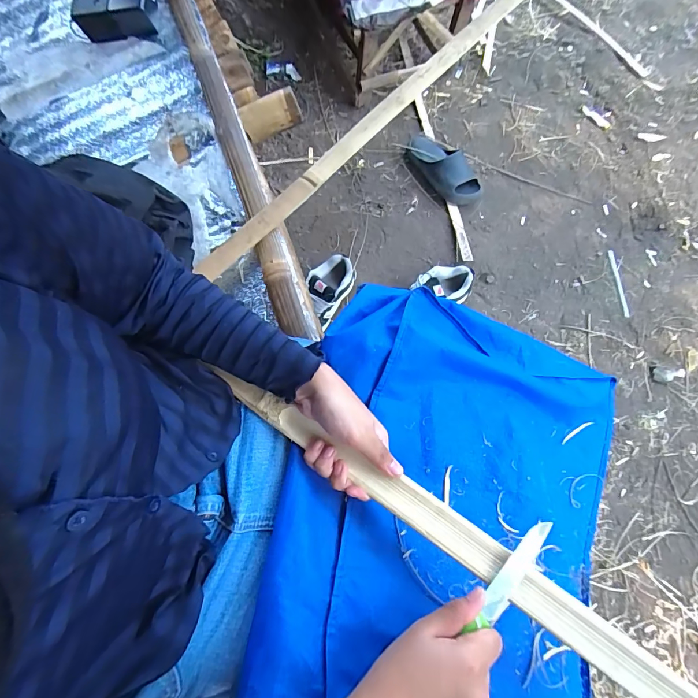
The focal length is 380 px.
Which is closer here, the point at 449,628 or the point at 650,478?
the point at 449,628

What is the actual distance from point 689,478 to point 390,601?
3.519 ft

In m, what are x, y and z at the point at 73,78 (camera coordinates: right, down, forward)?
(-0.564, -0.555, 0.822)

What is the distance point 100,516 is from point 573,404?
0.515 m

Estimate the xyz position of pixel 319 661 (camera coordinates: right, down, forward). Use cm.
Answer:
(-2.3, 26.1, 32.0)

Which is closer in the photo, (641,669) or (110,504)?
(110,504)

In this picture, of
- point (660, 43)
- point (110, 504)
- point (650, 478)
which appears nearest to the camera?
point (110, 504)

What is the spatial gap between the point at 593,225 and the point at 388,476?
121.4 cm

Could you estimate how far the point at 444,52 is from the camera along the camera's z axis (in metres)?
0.622

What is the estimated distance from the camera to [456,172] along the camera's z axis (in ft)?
3.832

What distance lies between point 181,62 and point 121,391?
2.633 ft

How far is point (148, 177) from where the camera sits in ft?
2.267

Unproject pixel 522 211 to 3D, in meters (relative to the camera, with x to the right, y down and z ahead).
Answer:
(0.560, -0.442, 1.207)

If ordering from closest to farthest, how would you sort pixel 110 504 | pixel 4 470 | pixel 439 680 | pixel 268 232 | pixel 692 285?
pixel 4 470
pixel 110 504
pixel 439 680
pixel 268 232
pixel 692 285

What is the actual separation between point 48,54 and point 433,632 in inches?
48.19

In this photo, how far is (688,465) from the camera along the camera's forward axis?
38.69 inches

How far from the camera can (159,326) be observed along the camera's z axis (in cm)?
39.1

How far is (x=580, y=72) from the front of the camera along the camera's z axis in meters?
1.328

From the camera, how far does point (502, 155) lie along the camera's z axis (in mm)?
1252

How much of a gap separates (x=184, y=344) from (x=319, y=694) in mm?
330

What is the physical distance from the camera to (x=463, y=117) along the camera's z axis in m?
1.317

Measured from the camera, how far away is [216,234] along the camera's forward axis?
0.646 metres

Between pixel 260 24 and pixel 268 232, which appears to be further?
pixel 260 24
